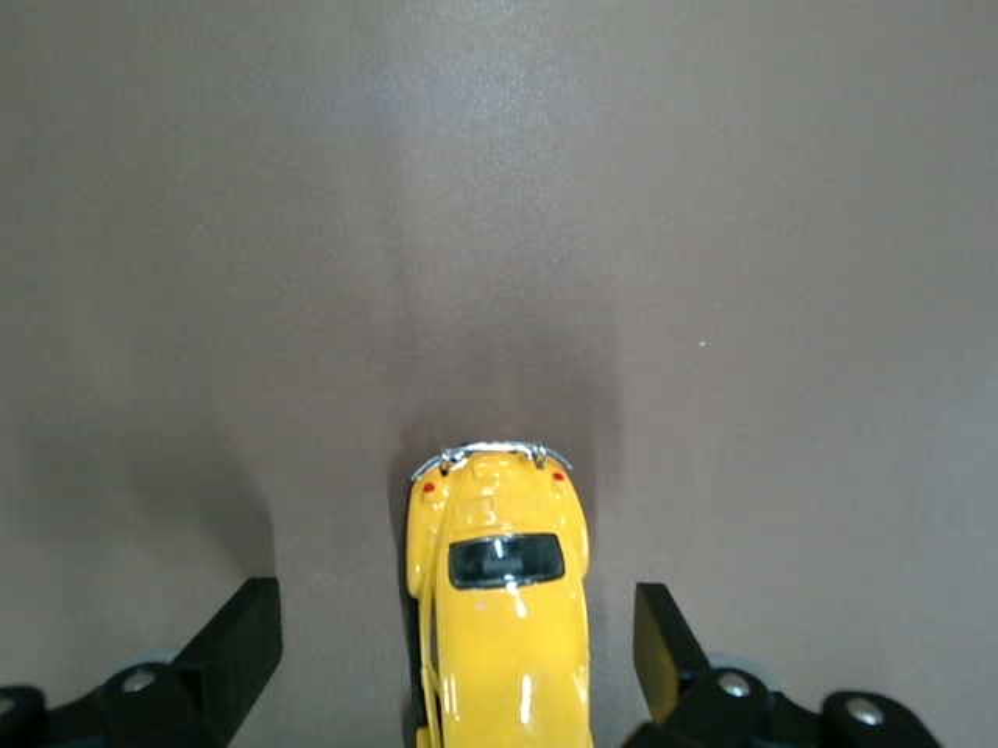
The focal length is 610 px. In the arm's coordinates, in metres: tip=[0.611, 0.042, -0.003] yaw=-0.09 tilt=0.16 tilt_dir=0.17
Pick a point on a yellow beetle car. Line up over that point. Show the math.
Yellow beetle car: at (499, 624)
Spot straight below the gripper: (462, 595)
Error right in the picture: about 0.005 m
Error up in the picture: about 0.008 m, after correcting for the viewing angle (in raw pixels, the point is below the landing spot)
Picture right, in the arm's axes = (cos(yaw), sin(yaw)) = (cos(-0.09), sin(-0.09)) = (0.996, -0.090)
Picture up, in the arm's axes = (-sin(yaw), cos(yaw)) = (0.090, 0.996)
Move = error right * picture right + error up * picture up = 0.005 * (0.996, -0.090) + 0.008 * (0.090, 0.996) = (0.006, 0.008) m
New position = tip + move = (0.611, 0.042) + (0.006, 0.008) = (0.617, 0.050) m
Distance to move = sqrt(0.006^2 + 0.008^2) = 0.010 m
Lined up already (within 0.02 m)? 0.010 < 0.02, so yes
